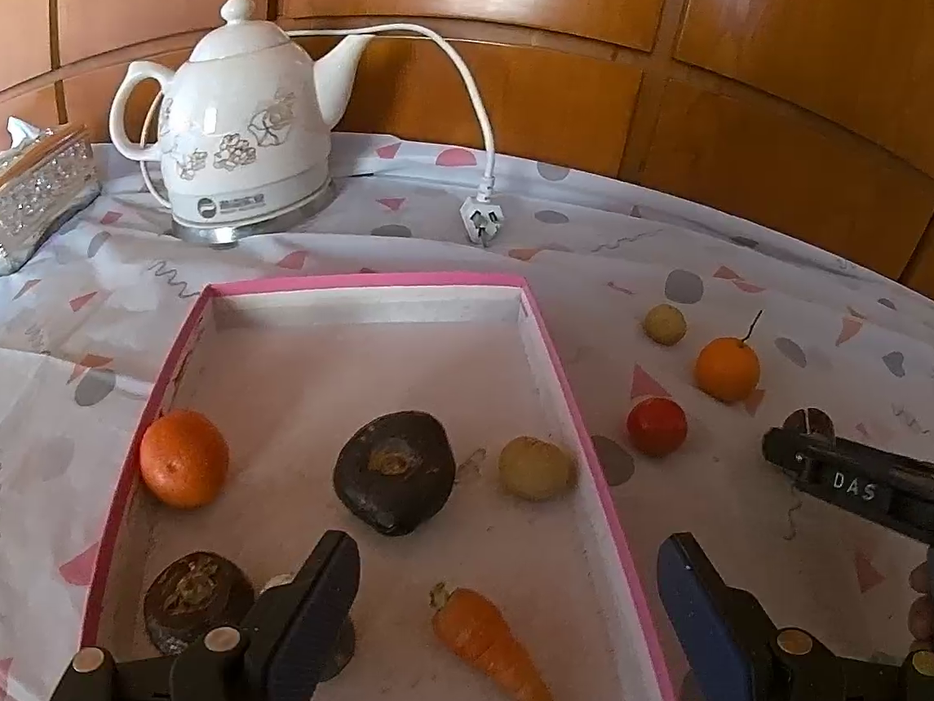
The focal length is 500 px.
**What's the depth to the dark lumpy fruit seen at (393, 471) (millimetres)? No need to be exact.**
178

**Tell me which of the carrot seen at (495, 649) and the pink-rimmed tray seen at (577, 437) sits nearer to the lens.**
carrot

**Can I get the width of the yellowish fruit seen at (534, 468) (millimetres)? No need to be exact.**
32

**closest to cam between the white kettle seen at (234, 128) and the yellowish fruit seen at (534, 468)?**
yellowish fruit

